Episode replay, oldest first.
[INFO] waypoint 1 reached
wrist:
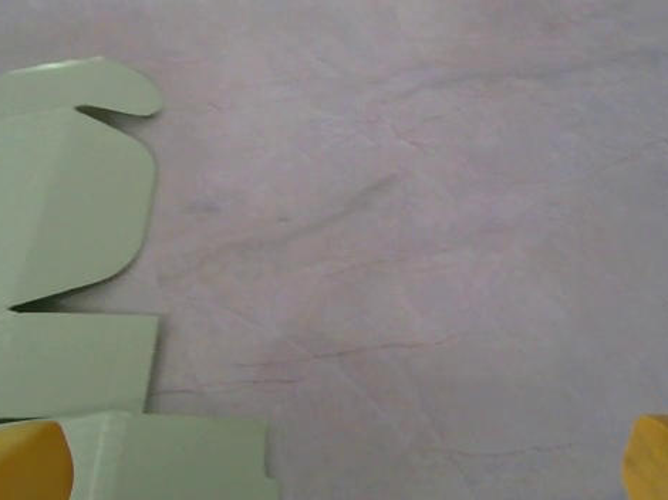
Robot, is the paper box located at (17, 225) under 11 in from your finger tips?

yes

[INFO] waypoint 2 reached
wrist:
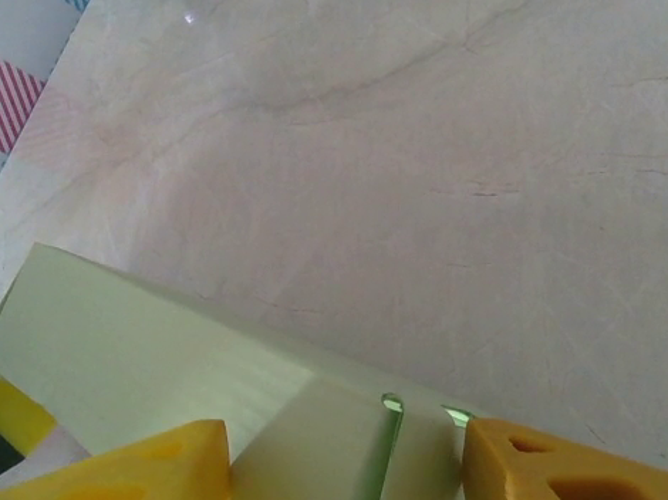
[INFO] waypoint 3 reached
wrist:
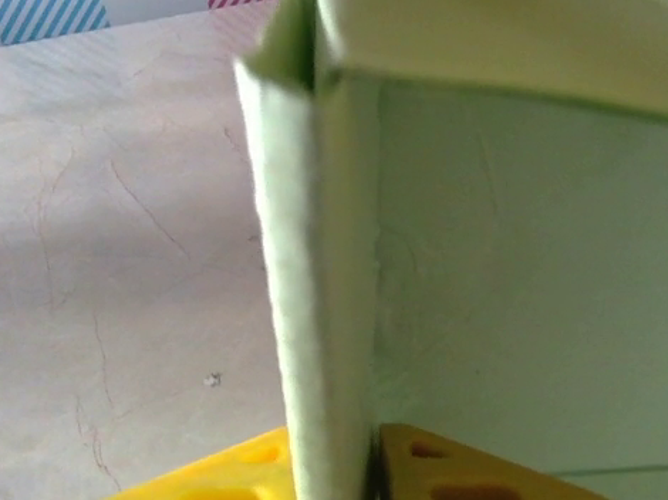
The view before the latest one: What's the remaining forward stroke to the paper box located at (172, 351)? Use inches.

1.1 in

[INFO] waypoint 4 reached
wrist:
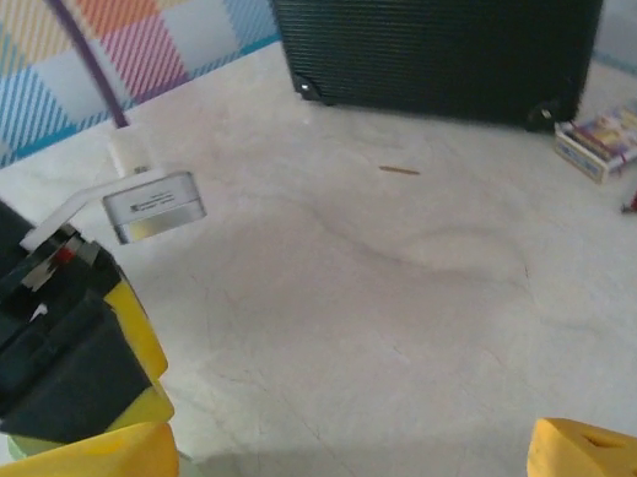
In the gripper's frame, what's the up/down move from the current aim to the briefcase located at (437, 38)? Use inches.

up by 2.6 in

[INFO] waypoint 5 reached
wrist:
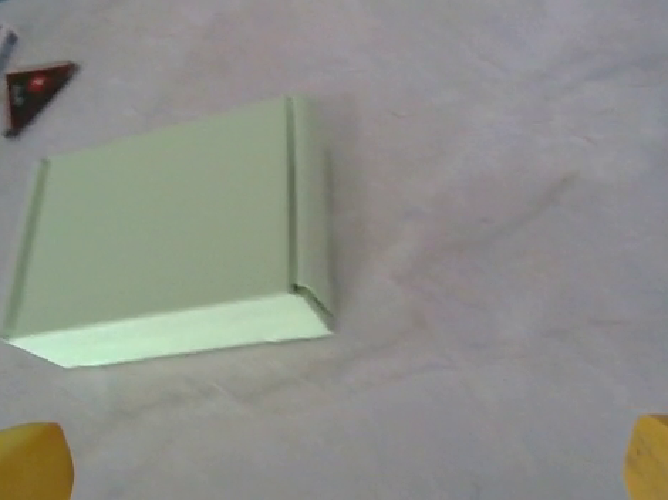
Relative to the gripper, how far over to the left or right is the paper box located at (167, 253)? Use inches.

left by 3.0 in

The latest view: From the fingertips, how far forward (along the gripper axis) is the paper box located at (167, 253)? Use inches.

5.9 in

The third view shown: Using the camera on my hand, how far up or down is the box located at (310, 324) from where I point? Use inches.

up by 1.7 in

